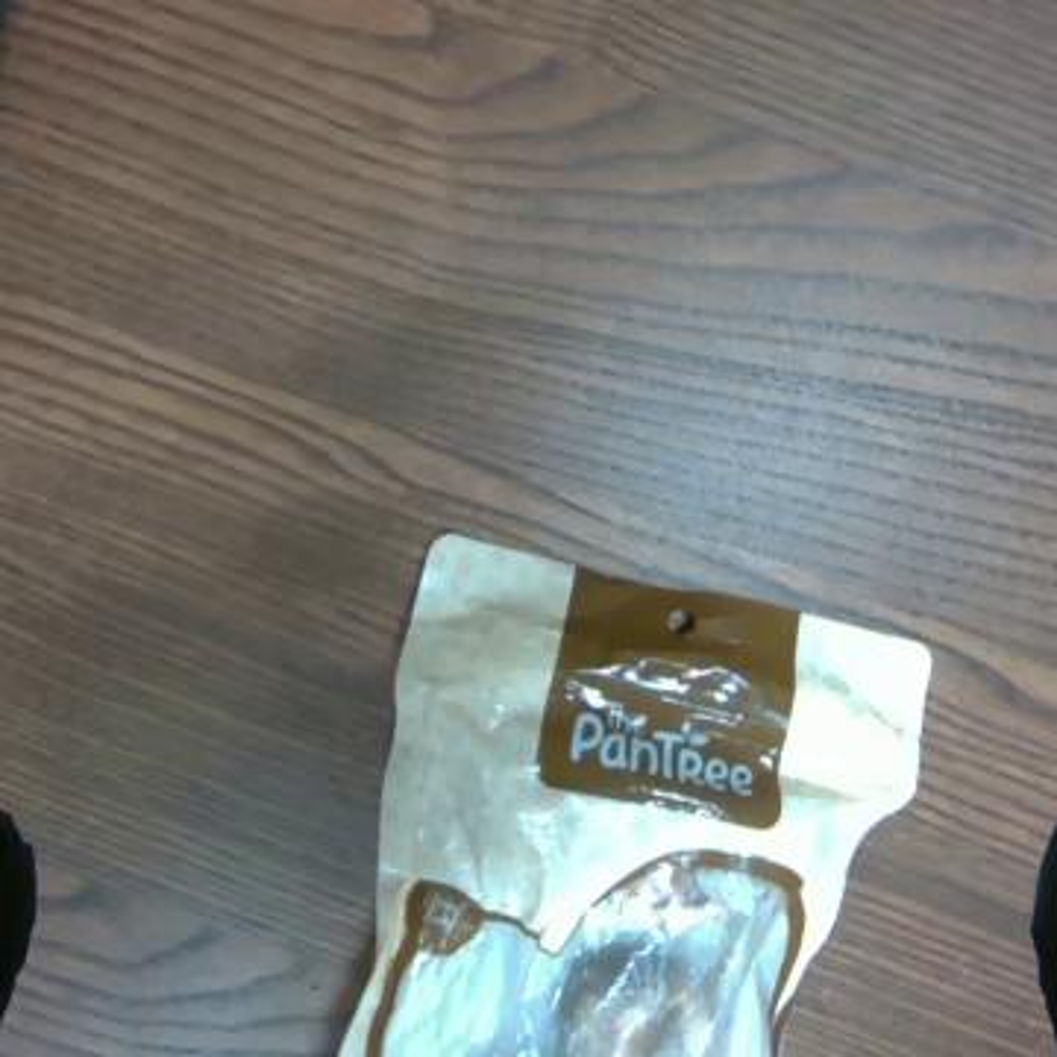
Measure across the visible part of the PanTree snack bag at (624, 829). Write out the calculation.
Physical span: about 13.8 cm
Edges: (385, 794), (847, 863)
Apparent span = sqrt((847 - 385)^2 + (863 - 794)^2) = 467 px
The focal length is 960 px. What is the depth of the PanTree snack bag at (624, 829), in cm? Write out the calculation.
Distance = focal length * physical span / apparent span = 960 * 13.8 / 467 = 28.4 cm
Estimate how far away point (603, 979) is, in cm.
27.1
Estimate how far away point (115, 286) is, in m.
0.285
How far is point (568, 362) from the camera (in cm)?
28.7
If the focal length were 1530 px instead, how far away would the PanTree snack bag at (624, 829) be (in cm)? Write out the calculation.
Distance = focal length * physical span / apparent span = 1530 * 13.8 / 467 = 45.2 cm
